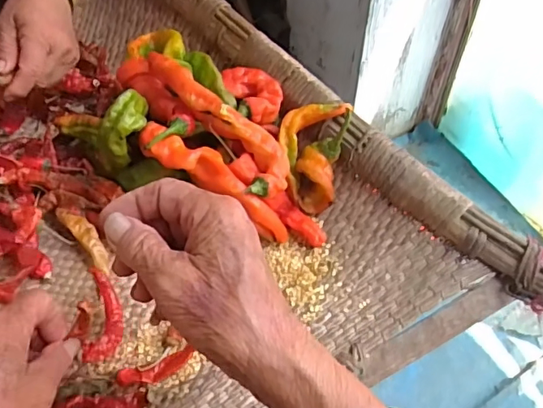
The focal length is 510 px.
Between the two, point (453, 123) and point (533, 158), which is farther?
point (453, 123)

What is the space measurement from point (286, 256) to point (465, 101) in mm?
696

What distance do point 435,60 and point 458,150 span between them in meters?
0.199

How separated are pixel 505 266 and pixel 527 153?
1.917 ft

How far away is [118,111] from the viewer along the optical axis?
432mm

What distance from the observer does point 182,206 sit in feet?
0.876

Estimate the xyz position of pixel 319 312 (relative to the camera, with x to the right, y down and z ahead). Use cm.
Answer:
(3.8, 8.7, 41.1)

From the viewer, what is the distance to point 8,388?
28.2 cm

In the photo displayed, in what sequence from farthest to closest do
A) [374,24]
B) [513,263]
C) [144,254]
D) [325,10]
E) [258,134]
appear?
[325,10] > [374,24] > [258,134] > [513,263] > [144,254]

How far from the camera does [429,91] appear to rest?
1.021 m

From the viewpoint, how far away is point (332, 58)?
938 millimetres

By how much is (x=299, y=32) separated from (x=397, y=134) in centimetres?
29.3

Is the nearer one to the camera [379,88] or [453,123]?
[379,88]

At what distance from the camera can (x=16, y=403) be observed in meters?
0.281

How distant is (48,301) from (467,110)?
87.8 centimetres

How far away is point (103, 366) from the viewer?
0.393 m

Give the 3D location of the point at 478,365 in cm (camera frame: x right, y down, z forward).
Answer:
(32.2, 25.1, 79.6)

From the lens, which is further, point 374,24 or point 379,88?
point 379,88

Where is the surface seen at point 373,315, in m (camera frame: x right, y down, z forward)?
(0.080, 0.088, 0.403)

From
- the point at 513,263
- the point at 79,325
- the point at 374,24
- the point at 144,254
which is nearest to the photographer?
the point at 144,254

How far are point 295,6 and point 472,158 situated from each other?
1.511 feet

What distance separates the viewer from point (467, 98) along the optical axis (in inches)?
38.85

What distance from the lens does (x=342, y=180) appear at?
476 mm
